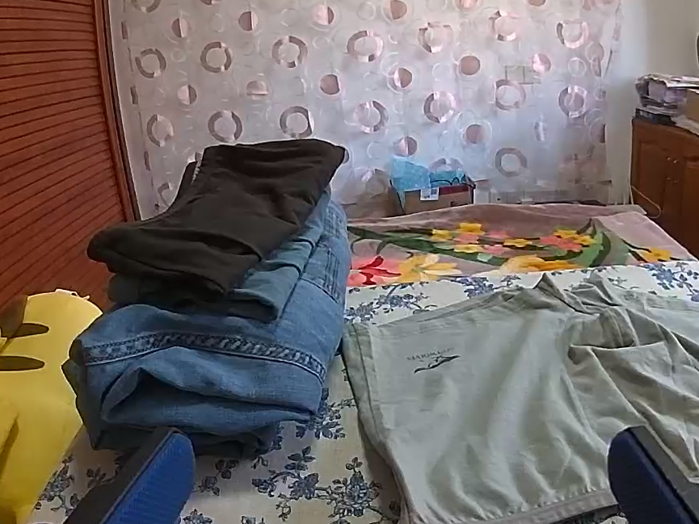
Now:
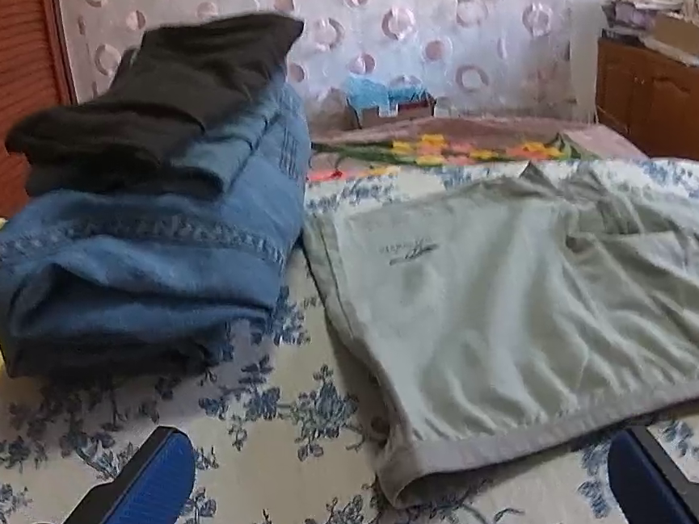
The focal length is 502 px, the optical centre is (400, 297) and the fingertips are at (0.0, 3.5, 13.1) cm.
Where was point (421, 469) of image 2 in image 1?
out of view
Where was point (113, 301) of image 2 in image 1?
[187, 400]
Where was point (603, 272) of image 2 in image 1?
[595, 382]
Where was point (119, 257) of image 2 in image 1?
[193, 367]
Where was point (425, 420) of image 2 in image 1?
[428, 507]
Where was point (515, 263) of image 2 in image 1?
[521, 373]
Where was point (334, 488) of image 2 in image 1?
out of view
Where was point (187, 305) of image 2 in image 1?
[247, 407]
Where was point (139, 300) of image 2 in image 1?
[208, 401]
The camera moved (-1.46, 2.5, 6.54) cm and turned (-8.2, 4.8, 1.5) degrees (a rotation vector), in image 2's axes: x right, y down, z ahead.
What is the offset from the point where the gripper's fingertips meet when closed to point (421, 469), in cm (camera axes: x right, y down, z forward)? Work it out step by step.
Same point in image 1: out of view, so can't triangulate
Estimated depth ≈ 19.0 cm
Right of the camera ≈ 0.8 cm
Down from the camera ≈ 6.8 cm
From the fingertips = (right, down, depth) - fingertips = (0.8, 6.8, 19.0) - (0.0, 3.5, 13.1) = (0.8, 3.3, 5.9) cm
Is that point where the fingertips would close? no
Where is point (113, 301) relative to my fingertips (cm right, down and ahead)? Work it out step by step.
Same point in image 1: (187, 400)
Lens distortion: too large to triangulate
Estimated depth ≈ 21.5 cm
Right of the camera ≈ -13.9 cm
Down from the camera ≈ 0.2 cm
From the fingertips = (right, down, depth) - fingertips = (-13.9, 0.2, 21.5) - (0.0, 3.5, 13.1) = (-13.9, -3.3, 8.4) cm
Is that point where the fingertips would close? no
